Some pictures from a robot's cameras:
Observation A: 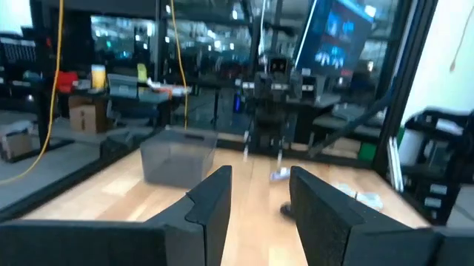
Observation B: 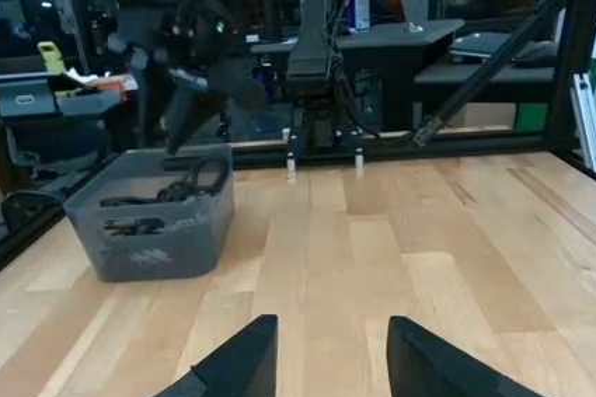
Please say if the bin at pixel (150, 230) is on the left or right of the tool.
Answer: Left!
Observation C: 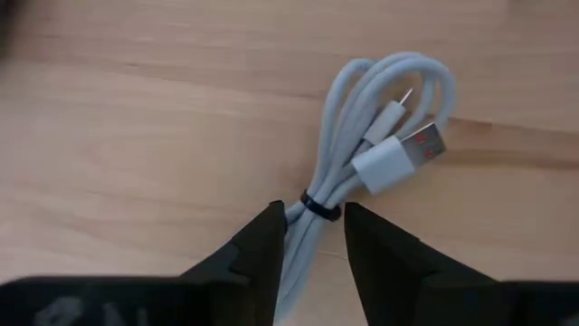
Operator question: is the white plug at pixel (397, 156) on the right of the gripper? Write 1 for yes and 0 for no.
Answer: 1
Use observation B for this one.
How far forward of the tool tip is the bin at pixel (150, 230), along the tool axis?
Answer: 324 millimetres along the approach axis.
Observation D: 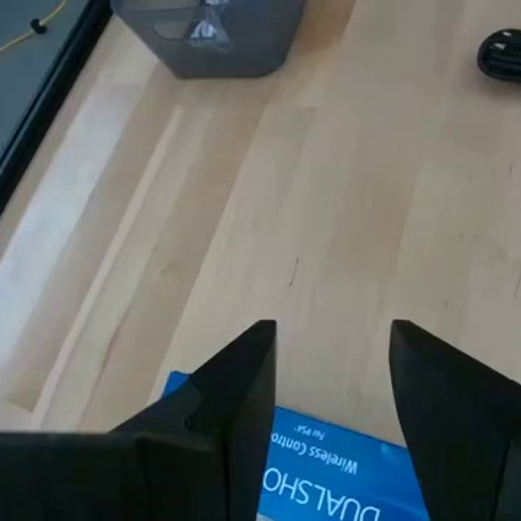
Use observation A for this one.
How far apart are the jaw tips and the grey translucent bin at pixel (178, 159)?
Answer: Around 414 millimetres to the grey translucent bin at pixel (178, 159).
